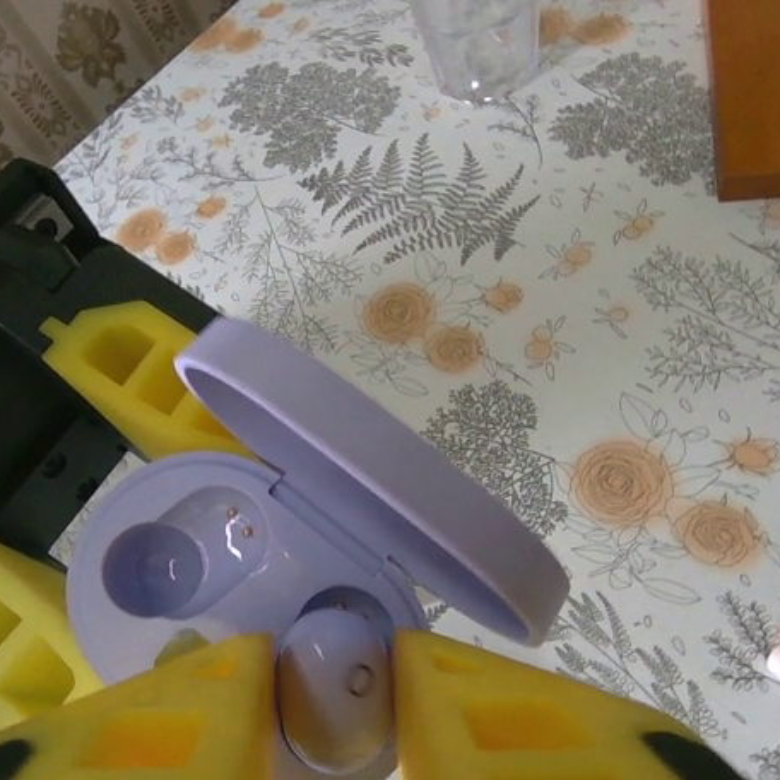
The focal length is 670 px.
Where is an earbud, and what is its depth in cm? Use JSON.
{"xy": [334, 693], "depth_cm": 8.6}
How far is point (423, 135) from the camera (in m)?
0.432
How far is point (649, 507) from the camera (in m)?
0.283
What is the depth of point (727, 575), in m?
0.261
